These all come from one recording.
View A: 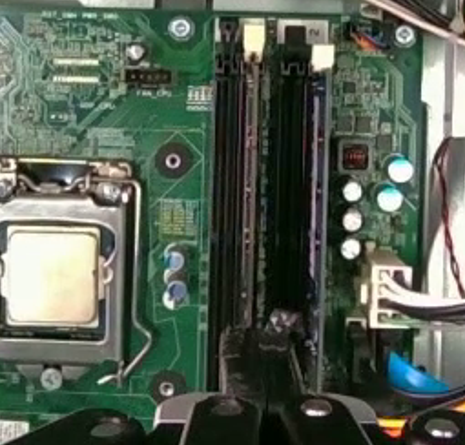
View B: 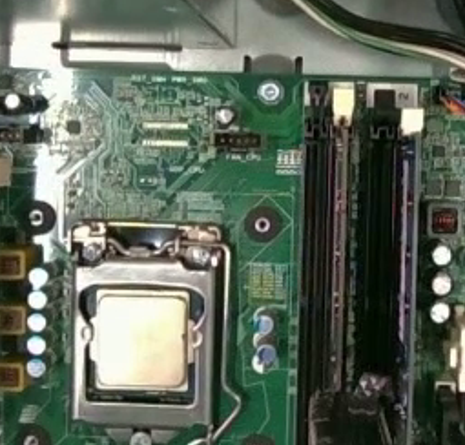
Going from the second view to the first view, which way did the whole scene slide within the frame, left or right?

Left.

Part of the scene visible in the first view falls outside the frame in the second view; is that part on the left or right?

Right.

